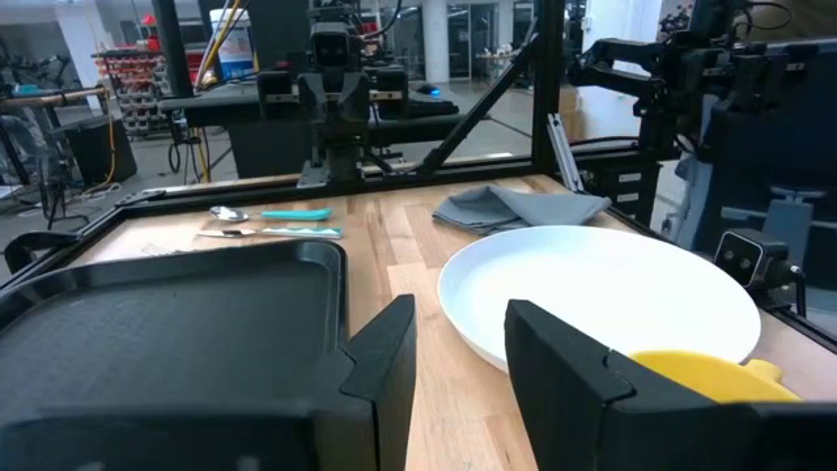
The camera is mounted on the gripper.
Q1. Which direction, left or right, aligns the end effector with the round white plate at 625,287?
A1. Right.

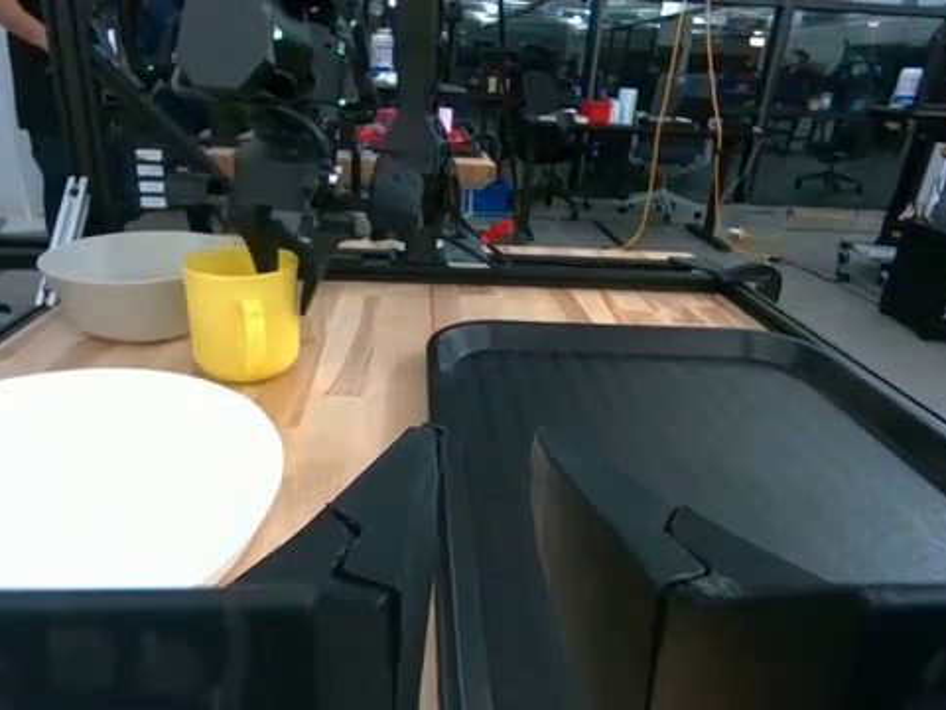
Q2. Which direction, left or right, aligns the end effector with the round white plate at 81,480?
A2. Left.

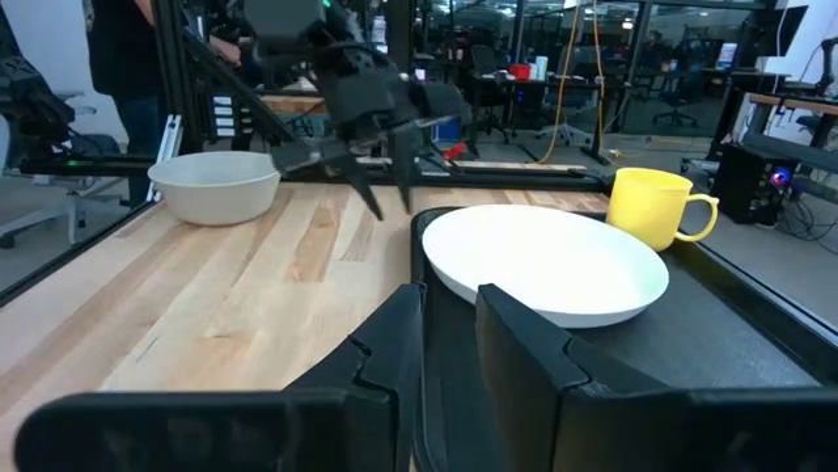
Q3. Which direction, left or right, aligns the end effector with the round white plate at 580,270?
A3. Right.

